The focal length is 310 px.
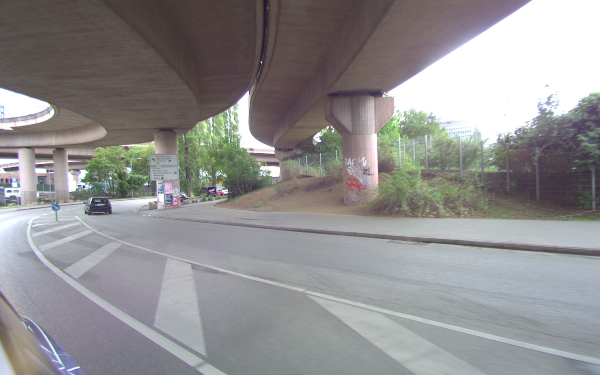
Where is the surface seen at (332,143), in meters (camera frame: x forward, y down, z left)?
(44.40, -5.94, -5.35)

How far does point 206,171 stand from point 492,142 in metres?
58.3

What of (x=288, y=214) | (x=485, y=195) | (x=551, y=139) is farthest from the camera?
(x=288, y=214)

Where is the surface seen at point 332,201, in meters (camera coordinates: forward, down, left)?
(18.93, 0.90, -2.23)

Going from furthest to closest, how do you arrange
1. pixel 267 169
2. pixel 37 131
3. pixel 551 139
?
pixel 37 131 > pixel 267 169 > pixel 551 139

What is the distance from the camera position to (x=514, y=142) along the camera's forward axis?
14.2 meters

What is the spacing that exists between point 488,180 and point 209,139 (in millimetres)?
52707

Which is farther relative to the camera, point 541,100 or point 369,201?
point 369,201

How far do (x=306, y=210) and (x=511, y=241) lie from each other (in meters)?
11.3

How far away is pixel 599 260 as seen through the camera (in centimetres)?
588

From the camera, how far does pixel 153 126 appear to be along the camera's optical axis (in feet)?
90.1

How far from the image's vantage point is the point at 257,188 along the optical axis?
34.5m

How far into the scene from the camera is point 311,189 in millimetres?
23393

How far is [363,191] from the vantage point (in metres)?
17.3

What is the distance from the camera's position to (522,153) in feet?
43.6

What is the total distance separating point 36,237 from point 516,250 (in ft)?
50.3

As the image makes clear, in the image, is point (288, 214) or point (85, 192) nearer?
point (288, 214)

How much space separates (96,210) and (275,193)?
1376cm

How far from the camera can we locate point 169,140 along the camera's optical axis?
2867 centimetres

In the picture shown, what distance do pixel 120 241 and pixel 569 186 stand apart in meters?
16.6

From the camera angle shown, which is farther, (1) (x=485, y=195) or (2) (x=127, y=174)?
(2) (x=127, y=174)

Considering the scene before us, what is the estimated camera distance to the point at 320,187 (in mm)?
23175

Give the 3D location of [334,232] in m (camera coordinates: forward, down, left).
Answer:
(10.57, 1.51, -1.33)
